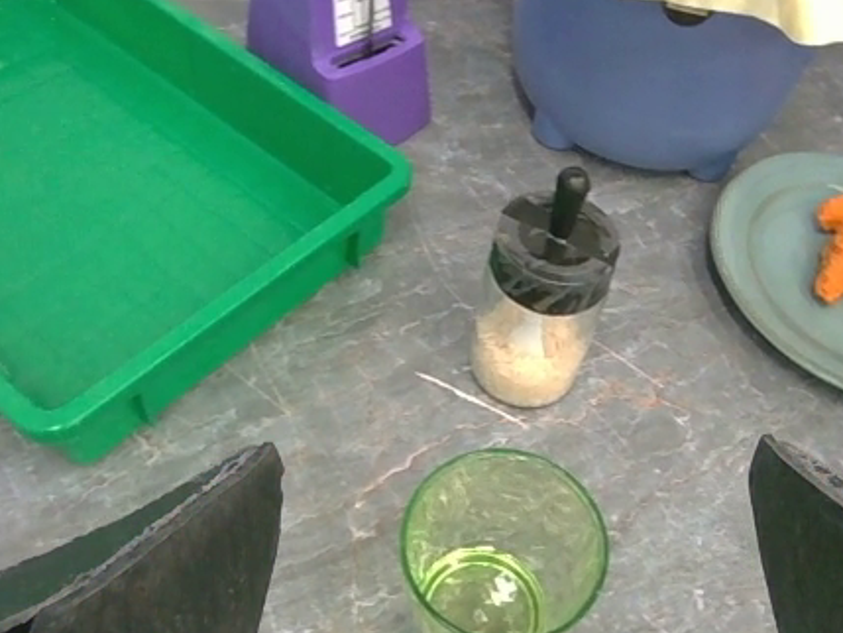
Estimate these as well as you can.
Operator: Along the gripper's forward direction, how far do the fingertips have left to the black-lidded jar in m? Reply in plain English.
Robot: The black-lidded jar: 0.211 metres.
Operator: Lateral shift needed to align the end effector with the black-lidded jar in m? Reply in plain English.
Robot: Maybe 0.015 metres right.
